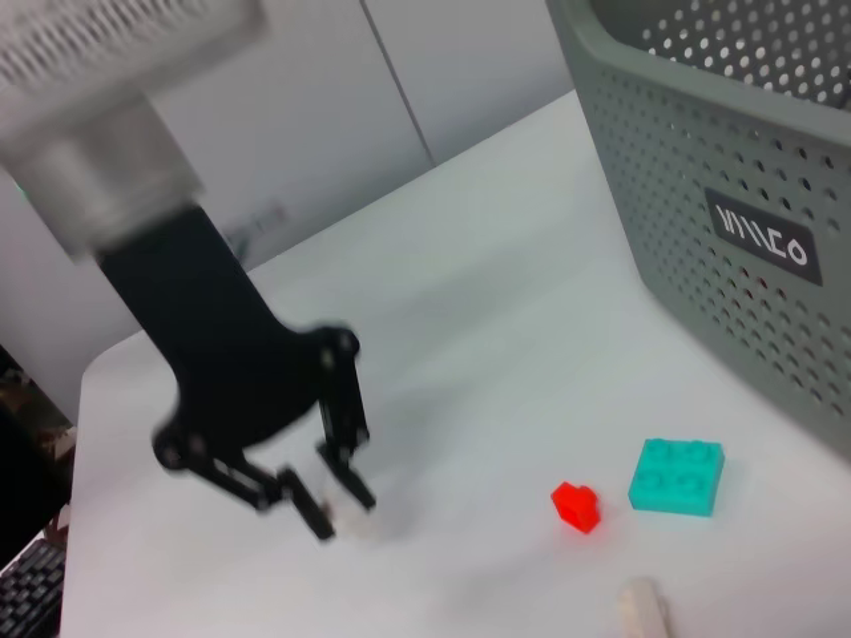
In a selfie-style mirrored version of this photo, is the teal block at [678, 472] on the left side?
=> Yes
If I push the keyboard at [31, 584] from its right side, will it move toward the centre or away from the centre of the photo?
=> Away from the centre
